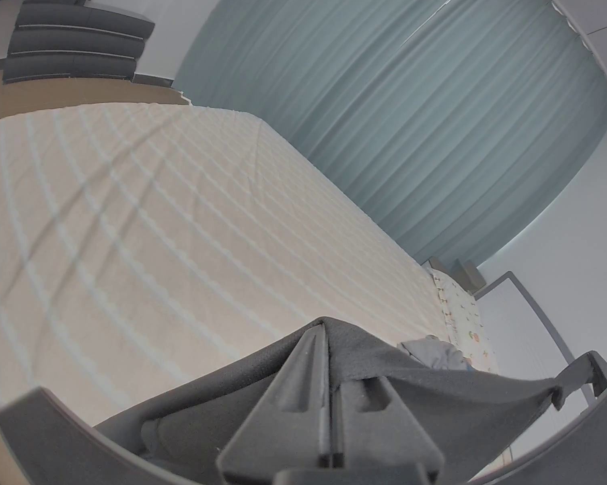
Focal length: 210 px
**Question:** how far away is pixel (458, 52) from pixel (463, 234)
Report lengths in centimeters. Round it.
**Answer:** ~137 cm

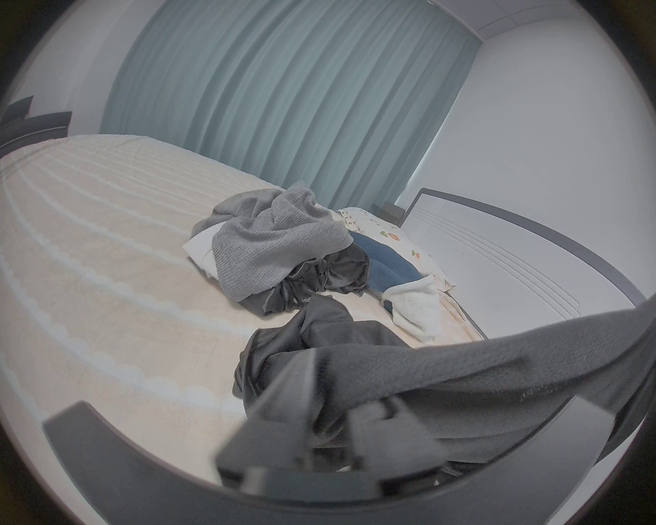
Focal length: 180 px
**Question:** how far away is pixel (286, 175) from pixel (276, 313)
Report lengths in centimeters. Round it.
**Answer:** ~131 cm

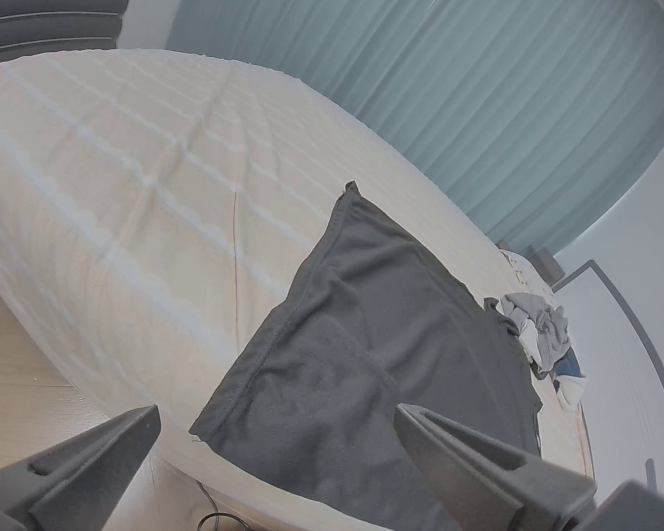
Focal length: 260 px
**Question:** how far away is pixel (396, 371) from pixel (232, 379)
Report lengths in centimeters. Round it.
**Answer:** ~15 cm

